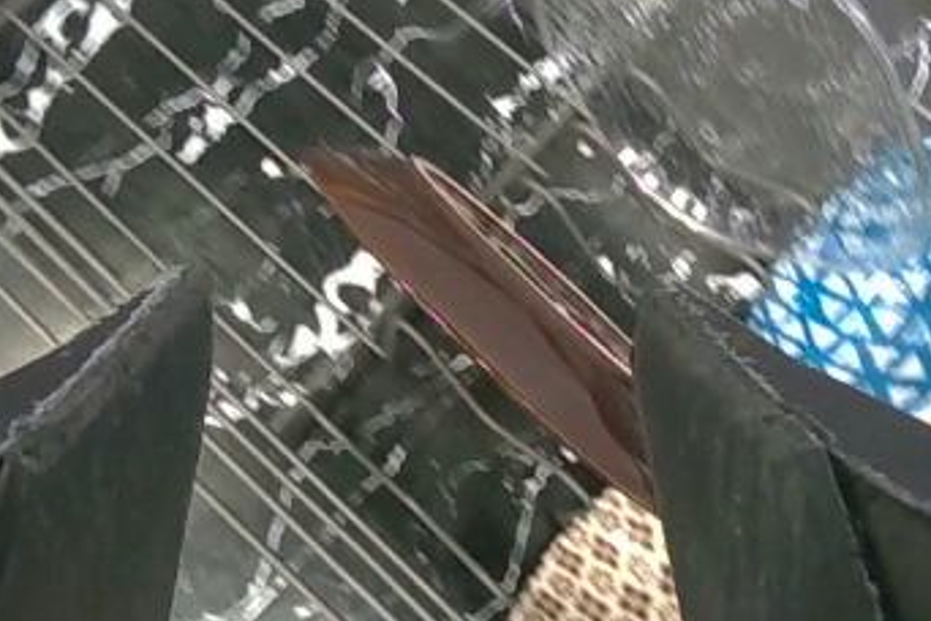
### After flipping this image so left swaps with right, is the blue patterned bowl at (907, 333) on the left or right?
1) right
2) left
2)

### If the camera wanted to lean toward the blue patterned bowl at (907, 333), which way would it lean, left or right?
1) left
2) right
2)

